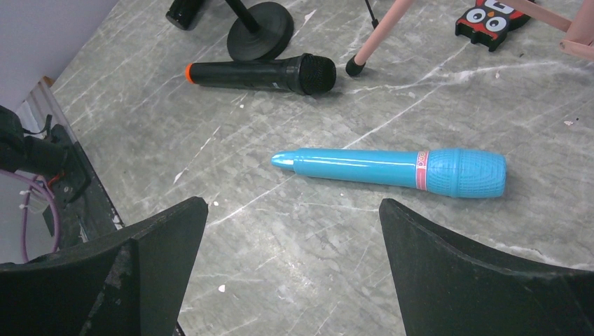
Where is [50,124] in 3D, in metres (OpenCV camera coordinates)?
(-0.517, -0.087, 0.617)

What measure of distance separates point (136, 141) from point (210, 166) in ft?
0.582

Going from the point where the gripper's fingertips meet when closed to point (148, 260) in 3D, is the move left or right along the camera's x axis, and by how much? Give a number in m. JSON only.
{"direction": "left", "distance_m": 0.044}

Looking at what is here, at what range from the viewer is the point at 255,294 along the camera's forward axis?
34.2 cm

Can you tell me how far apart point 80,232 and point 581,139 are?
65.8 cm

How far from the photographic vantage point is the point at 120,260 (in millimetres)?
83

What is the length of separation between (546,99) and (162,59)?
1.870ft

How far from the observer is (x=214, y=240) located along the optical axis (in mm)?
386

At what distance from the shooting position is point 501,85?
0.997ft

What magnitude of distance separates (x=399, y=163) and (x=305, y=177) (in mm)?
117

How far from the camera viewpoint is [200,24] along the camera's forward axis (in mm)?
538

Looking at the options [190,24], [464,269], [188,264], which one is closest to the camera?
[464,269]

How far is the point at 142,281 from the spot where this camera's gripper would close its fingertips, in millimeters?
73

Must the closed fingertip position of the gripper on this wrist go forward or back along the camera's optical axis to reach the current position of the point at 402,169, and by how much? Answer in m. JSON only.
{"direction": "forward", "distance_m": 0.134}

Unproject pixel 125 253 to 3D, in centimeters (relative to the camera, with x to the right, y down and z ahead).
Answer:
(-5.0, 2.4, 8.5)

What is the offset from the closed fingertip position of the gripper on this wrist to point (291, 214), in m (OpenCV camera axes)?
(-0.007, 0.037, 0.205)

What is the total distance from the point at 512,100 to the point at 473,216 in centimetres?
12.2

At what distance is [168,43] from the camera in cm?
55.8

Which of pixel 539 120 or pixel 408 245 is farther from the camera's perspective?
pixel 539 120

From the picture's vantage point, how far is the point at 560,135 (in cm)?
27.1

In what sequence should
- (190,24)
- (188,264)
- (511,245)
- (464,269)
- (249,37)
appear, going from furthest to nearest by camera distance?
(190,24), (249,37), (511,245), (188,264), (464,269)

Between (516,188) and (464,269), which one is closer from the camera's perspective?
(464,269)

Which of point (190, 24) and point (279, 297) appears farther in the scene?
point (190, 24)

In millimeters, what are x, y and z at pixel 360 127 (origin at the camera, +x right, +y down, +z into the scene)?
(67, -45, 352)

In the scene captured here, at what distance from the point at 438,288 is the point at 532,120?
0.278 metres

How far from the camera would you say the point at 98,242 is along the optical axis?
0.090 meters

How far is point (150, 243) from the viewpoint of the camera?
0.098 m
